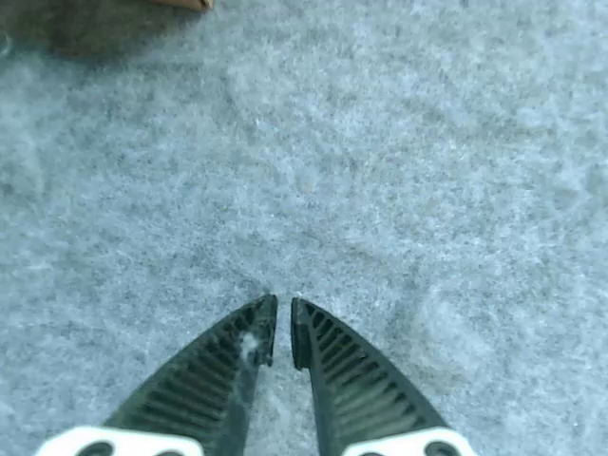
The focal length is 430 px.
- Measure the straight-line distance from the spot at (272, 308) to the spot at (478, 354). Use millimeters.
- Around 68mm.
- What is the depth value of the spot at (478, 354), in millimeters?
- Around 134mm.
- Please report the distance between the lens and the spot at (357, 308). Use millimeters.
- Around 135mm.
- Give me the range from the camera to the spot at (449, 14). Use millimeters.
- Around 150mm.
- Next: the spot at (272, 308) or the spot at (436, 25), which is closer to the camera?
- The spot at (272, 308).
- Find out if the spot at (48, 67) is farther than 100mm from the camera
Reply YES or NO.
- YES.
